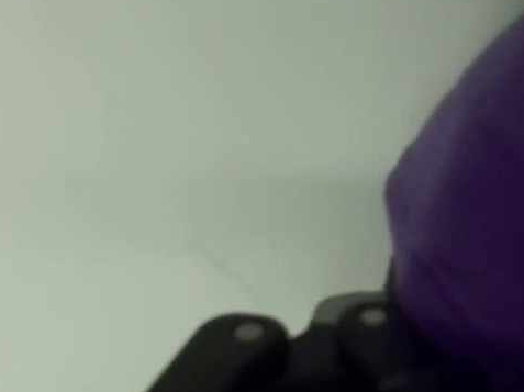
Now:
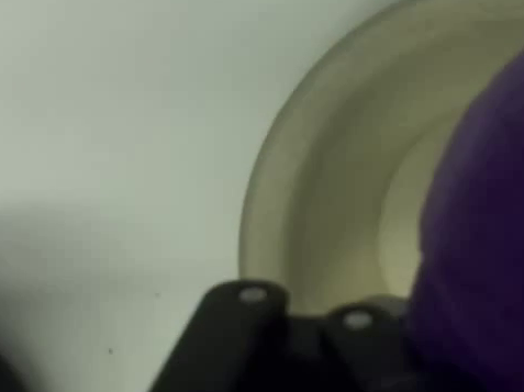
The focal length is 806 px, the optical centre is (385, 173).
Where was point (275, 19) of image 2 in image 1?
out of view
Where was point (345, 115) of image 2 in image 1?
out of view
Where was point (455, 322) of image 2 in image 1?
on the gripper
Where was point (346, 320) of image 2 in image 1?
on the gripper
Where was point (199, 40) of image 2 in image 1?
out of view
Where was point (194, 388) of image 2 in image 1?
on the gripper
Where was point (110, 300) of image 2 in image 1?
out of view
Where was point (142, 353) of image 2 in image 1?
out of view
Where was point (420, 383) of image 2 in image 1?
on the gripper
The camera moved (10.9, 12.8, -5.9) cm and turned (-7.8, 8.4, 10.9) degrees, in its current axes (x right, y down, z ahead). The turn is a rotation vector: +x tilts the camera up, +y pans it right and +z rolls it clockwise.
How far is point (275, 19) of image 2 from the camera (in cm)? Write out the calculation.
In image 1: out of view, so can't triangulate
Depth by eye ≈ 24.4 cm
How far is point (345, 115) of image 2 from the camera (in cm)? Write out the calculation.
In image 1: out of view, so can't triangulate
Depth by eye ≈ 21.6 cm
